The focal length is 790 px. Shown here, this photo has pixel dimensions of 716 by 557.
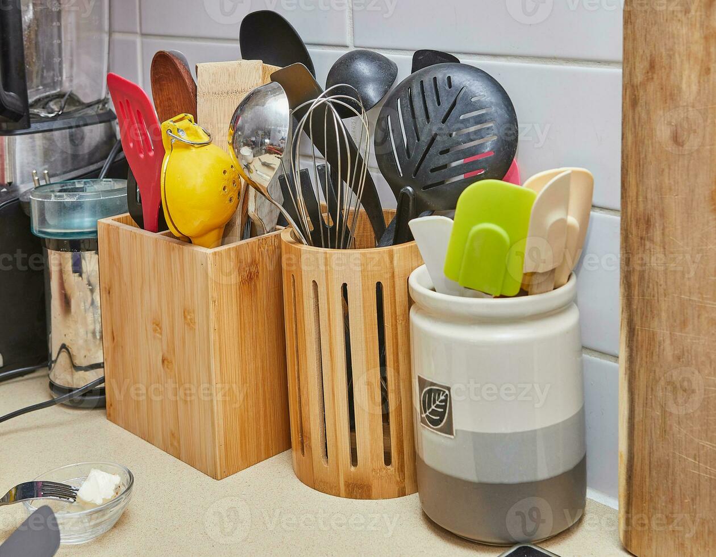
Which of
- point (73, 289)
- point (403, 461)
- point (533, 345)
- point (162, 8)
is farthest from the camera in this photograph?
point (162, 8)

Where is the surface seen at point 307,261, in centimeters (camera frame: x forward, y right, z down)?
(58, -4, -1)

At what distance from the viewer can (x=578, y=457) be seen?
545 millimetres

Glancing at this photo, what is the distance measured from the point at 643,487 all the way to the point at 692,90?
25 centimetres

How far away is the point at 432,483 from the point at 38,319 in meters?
0.51

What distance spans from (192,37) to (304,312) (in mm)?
446

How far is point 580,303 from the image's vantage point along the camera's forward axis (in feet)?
1.97

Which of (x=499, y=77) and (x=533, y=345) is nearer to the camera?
(x=533, y=345)

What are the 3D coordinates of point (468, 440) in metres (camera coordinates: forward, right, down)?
(0.52, 0.07, 0.11)

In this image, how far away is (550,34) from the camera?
22.9 inches

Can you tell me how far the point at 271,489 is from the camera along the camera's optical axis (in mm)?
639

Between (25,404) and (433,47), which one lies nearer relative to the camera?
(433,47)

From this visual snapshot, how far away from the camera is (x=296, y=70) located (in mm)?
612

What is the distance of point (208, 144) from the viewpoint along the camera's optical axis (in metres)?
0.63

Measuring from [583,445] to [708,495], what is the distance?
0.29 feet

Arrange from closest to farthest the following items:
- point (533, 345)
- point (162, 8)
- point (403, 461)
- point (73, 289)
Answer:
point (533, 345) → point (403, 461) → point (73, 289) → point (162, 8)

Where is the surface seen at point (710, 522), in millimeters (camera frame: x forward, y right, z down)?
(486, 216, 149)

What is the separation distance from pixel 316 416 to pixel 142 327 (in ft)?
0.64

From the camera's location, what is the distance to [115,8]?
3.23ft

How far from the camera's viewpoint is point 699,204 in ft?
1.51

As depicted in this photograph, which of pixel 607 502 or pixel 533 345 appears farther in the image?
pixel 607 502

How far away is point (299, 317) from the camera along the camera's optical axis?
606mm

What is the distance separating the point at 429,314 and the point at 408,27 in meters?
0.28
